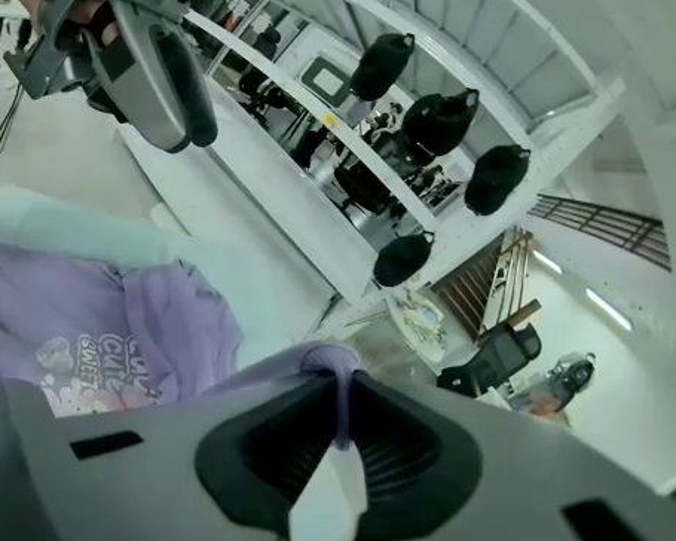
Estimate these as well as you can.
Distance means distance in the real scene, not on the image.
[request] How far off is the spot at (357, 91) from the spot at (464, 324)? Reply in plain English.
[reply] The distance of the spot at (464, 324) from the spot at (357, 91) is about 3884mm.
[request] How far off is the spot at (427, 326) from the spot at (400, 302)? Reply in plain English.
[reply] The distance of the spot at (400, 302) from the spot at (427, 326) is about 165mm.
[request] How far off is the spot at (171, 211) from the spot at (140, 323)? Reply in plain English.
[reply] The distance of the spot at (140, 323) from the spot at (171, 211) is about 1177mm.
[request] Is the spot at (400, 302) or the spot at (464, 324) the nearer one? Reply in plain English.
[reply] Looking at the spot at (400, 302) and the spot at (464, 324), the camera sits closer to the spot at (400, 302).
